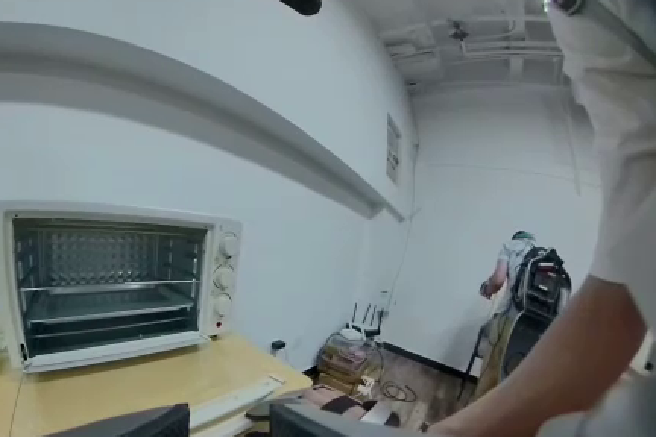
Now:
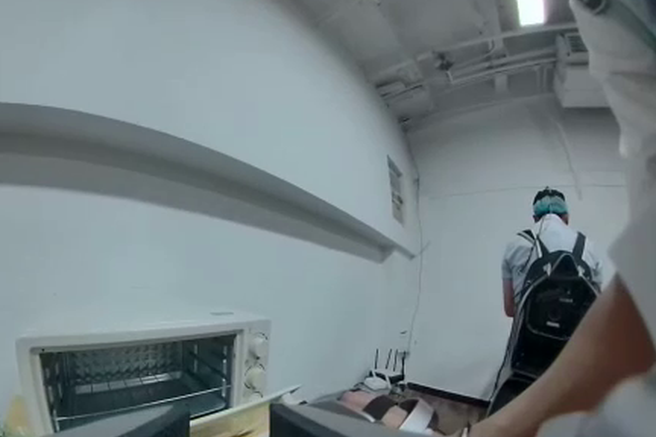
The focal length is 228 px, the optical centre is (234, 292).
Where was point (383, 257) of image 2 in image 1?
[372, 213]
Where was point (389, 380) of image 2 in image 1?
[365, 333]
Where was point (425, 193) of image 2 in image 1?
[424, 158]
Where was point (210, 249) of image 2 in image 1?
[194, 174]
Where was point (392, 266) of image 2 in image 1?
[380, 224]
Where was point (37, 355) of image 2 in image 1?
[10, 222]
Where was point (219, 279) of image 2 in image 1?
[202, 205]
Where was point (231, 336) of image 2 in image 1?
[202, 231]
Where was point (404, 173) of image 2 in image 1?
[404, 135]
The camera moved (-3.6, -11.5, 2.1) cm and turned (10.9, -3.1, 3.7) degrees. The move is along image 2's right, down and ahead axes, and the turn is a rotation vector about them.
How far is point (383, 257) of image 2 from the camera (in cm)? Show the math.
In image 1: (372, 213)
Lens distortion: too large to triangulate
Depth by eye: about 186.5 cm
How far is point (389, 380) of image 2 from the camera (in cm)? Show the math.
In image 1: (365, 333)
Lens distortion: too large to triangulate
Depth by eye: about 155.3 cm
